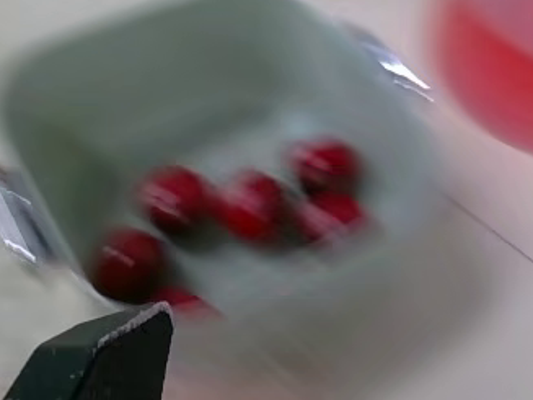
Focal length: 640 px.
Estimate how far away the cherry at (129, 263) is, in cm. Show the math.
Actual size ~ 2.9 cm
Opposite edges: (114, 298), (143, 232)
Size in pixels = sqrt((143 - 114)**2 + (298 - 232)**2) = 72 px
Distance from the camera = focal length * actual size / size in pixels = 640 * 2.9 / 72 = 25.8 cm
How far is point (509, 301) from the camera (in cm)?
28.1
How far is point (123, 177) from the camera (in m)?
0.292
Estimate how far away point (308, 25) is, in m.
0.293
